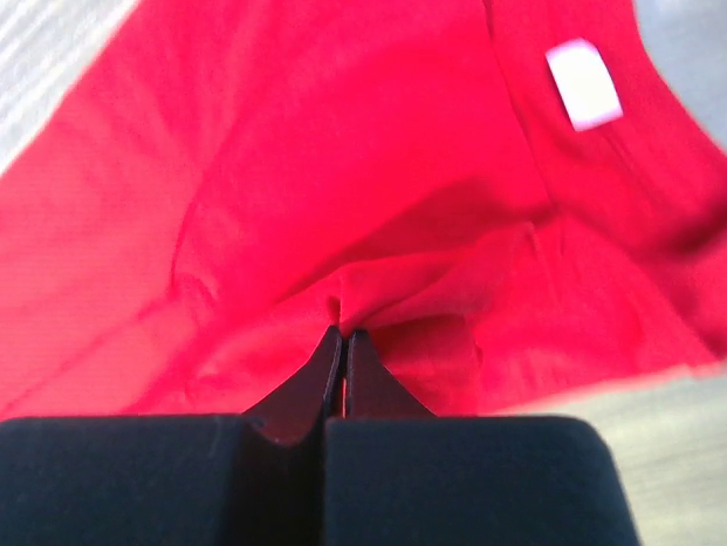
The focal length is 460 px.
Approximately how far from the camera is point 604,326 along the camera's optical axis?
207 mm

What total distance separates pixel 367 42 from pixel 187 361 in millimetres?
200

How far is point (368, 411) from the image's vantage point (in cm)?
8.0

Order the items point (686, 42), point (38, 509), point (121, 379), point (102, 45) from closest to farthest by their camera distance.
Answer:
point (38, 509) < point (686, 42) < point (102, 45) < point (121, 379)

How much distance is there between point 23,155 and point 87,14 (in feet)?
0.283

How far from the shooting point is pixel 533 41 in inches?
6.85

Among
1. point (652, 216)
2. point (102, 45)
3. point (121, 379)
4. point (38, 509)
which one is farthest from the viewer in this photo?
point (121, 379)

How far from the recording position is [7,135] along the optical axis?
24.2 centimetres

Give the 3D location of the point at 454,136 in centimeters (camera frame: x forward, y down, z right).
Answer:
(19.4, -5.8, 3.9)

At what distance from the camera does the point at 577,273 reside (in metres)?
0.205

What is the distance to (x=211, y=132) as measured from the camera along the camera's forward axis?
8.48 inches

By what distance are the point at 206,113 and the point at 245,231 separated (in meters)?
0.058

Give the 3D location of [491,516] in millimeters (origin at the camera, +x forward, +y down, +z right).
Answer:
(29, 15, 8)

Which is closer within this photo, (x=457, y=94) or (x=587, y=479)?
(x=587, y=479)

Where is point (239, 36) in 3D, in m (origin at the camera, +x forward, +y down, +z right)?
(0.196, -0.101, -0.053)

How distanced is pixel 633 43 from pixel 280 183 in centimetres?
15.4

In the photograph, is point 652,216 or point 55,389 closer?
point 652,216

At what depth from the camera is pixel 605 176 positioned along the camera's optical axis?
0.188 meters

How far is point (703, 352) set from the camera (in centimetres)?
20.3

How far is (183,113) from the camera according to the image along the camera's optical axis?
215 mm

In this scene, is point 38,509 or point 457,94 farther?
point 457,94

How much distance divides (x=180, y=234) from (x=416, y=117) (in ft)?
0.441

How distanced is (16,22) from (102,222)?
9.9 cm
